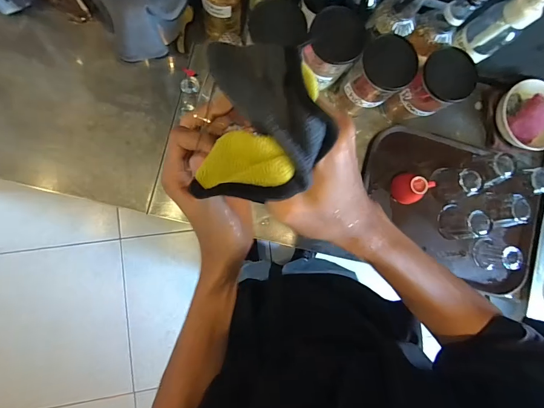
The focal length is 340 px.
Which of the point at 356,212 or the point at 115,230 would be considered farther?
the point at 115,230

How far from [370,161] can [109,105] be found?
54.3cm

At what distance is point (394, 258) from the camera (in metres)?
0.273

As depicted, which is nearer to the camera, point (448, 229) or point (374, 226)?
point (374, 226)

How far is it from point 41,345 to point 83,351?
0.574ft

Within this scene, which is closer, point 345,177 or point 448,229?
point 345,177

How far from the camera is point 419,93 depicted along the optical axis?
0.616 m

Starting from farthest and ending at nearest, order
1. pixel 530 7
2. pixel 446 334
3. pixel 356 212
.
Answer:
pixel 530 7 > pixel 446 334 > pixel 356 212

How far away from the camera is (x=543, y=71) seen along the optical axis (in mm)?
692

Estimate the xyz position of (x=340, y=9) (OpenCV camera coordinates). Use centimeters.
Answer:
(11.3, -31.9, 54.2)

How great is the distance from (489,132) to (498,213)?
18.4cm

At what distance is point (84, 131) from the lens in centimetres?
65.4

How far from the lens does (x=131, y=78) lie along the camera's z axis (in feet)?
2.275

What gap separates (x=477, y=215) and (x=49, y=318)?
1.547m

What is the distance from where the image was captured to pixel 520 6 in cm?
47.9

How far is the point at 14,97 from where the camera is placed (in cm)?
64.8

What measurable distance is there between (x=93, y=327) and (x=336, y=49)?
4.615 ft

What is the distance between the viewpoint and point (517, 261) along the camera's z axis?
696 millimetres

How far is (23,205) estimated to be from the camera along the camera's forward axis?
141.9 centimetres

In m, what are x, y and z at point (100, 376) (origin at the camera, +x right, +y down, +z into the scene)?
(-0.693, 0.695, 1.401)

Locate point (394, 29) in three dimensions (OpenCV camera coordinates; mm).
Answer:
(208, -298, 566)

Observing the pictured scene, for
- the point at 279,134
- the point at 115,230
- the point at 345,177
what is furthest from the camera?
the point at 115,230
